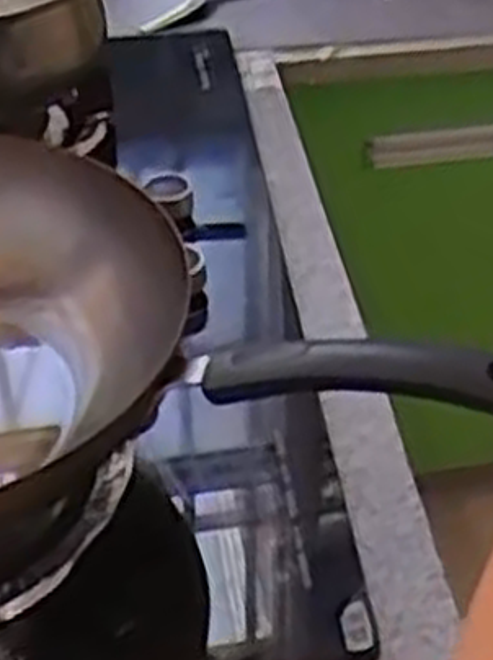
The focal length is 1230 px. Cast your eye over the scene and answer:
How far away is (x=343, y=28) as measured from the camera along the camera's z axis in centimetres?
127.9

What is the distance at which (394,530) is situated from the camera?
2.430ft

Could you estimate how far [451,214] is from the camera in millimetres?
1315

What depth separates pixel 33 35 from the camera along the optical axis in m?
0.910

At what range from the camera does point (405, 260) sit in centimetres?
132.1

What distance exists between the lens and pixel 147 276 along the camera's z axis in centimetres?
69.2

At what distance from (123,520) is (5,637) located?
0.299 ft

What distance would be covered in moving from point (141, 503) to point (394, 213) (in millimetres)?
642

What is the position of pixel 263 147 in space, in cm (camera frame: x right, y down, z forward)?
(1.4, -15.6, 104.8)

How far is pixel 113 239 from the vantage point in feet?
2.298

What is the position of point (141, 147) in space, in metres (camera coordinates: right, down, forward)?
(-0.177, -0.304, 2.056)

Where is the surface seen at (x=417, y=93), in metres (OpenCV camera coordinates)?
(0.174, -0.240, 1.230)

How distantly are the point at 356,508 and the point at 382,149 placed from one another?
612mm

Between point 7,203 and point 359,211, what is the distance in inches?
23.92

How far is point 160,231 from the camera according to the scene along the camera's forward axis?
0.709 meters

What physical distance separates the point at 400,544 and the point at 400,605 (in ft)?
0.128

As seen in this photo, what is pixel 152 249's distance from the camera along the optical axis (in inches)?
27.56
